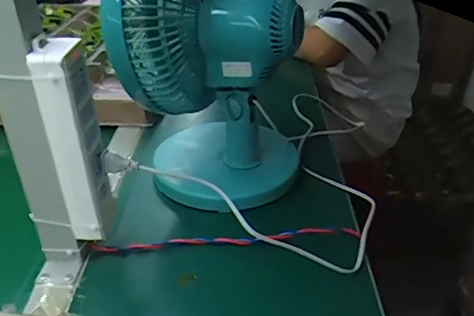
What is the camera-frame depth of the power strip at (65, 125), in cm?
42.7
